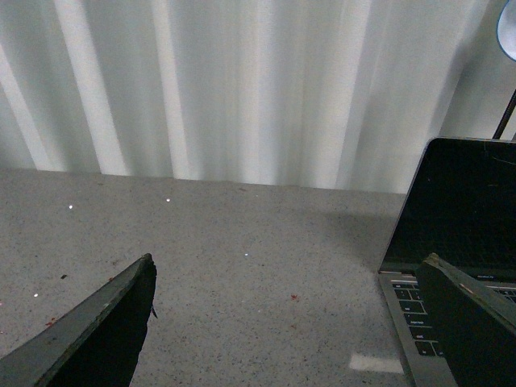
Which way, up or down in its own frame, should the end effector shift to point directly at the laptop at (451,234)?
Down
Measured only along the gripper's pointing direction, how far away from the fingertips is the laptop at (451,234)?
24.2 cm
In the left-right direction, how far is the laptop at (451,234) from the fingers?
Right 23.2 cm
